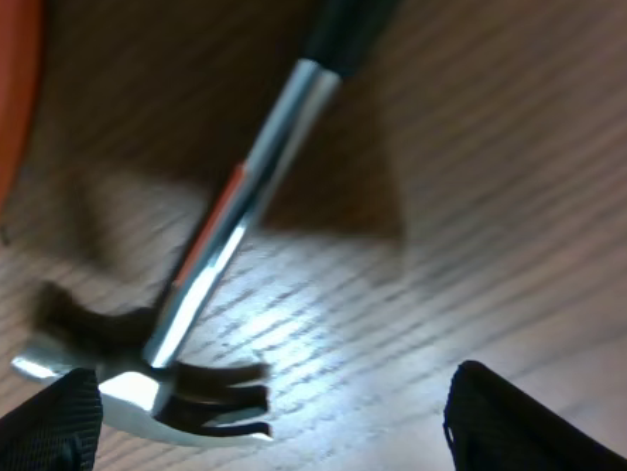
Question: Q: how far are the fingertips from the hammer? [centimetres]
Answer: 4.0

